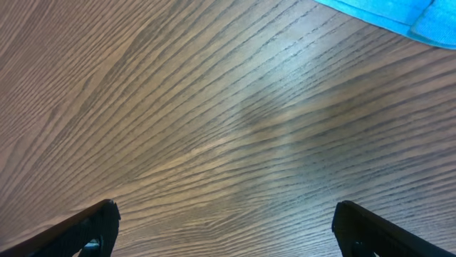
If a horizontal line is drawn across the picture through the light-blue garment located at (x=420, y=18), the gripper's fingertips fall below it.
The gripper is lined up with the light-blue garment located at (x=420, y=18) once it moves 11 centimeters to the right and 7 centimeters up.
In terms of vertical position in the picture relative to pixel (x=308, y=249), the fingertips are further up.
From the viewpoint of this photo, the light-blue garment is 13 centimeters away.
